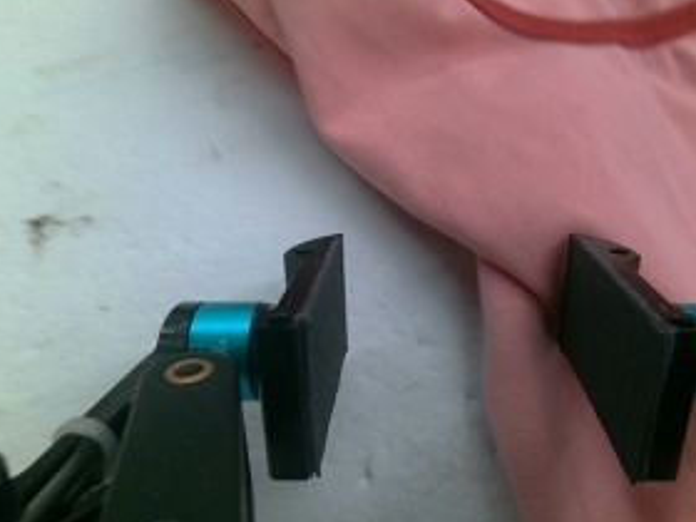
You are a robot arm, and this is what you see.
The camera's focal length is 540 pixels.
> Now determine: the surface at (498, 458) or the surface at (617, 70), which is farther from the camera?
surface at (617, 70)
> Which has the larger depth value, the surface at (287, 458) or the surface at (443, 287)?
surface at (443, 287)
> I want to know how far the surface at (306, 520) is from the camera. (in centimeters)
9.7
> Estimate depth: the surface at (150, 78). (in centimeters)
15.0
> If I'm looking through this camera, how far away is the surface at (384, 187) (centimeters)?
11.2
